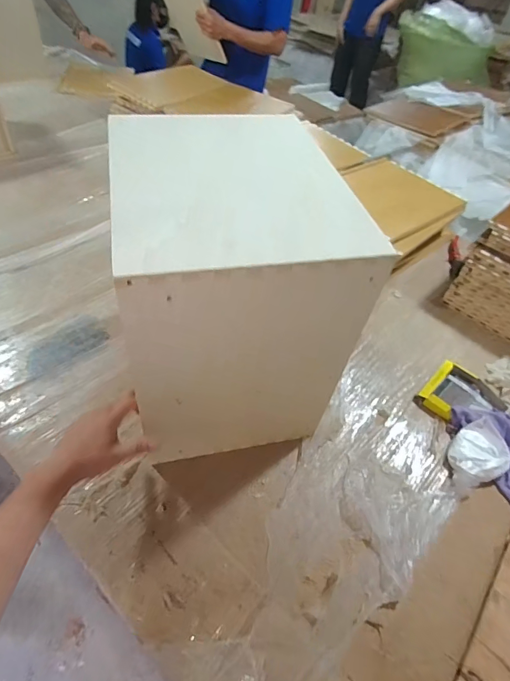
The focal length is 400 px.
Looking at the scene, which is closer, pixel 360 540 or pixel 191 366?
pixel 191 366

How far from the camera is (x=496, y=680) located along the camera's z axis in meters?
0.51

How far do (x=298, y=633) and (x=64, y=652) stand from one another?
0.90 meters

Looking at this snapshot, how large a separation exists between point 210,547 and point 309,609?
0.490ft

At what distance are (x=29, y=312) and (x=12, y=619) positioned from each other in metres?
0.85

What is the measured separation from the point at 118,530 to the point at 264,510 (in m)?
0.21

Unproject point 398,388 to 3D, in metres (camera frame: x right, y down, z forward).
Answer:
(0.274, 0.092, 0.782)

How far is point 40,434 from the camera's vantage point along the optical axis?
63.7 centimetres

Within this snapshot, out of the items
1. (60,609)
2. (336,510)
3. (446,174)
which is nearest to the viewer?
(336,510)

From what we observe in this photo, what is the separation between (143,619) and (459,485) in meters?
0.50

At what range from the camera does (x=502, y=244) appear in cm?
83.2

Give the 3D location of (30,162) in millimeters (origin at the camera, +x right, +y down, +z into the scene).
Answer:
(-694, -550, 1197)

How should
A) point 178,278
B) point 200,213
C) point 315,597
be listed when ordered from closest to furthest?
1. point 178,278
2. point 200,213
3. point 315,597

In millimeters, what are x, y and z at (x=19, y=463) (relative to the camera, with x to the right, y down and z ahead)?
(-357, 185, 599)

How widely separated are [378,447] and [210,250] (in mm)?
485

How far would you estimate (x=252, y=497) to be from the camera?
61.7cm

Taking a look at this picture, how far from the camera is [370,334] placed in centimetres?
87.2

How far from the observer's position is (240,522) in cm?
59.3

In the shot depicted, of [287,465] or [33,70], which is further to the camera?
[33,70]

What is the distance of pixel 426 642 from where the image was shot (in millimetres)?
527

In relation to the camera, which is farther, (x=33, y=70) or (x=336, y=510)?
(x=33, y=70)

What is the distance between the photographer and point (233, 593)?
0.54 metres

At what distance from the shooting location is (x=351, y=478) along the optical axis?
65.2 centimetres
